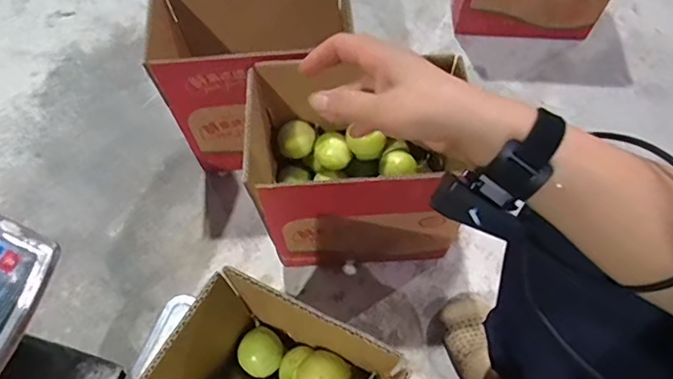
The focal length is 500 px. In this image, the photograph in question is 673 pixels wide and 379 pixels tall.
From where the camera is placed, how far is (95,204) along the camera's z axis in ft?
2.867

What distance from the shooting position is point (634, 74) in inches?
39.72

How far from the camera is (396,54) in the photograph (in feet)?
1.135

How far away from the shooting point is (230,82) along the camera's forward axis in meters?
0.675

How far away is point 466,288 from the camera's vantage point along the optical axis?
794 millimetres

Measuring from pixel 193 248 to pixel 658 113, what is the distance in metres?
0.888

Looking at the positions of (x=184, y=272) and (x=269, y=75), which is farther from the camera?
(x=184, y=272)

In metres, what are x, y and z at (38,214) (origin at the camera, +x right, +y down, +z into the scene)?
(-0.518, 0.044, 0.874)

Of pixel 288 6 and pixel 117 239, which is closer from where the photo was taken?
pixel 288 6

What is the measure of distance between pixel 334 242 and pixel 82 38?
0.737 meters

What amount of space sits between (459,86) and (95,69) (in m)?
0.899

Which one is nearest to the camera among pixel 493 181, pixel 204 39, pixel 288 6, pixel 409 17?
pixel 493 181

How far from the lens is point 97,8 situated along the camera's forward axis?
3.573 feet

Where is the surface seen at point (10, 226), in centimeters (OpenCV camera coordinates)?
(-31.6, 3.5, 48.5)

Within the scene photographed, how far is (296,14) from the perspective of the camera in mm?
762

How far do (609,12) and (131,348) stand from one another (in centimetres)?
107.9

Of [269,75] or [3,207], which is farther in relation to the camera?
[3,207]

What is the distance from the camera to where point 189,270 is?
0.816 m

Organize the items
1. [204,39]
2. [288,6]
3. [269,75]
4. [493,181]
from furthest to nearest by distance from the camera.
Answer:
[204,39] > [288,6] > [269,75] > [493,181]

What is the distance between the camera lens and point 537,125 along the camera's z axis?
1.101 feet

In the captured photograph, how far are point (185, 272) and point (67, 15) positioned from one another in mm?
656

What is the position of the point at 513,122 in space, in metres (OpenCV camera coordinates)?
(0.116, -0.044, 0.328)

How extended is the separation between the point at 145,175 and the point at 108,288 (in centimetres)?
20.4
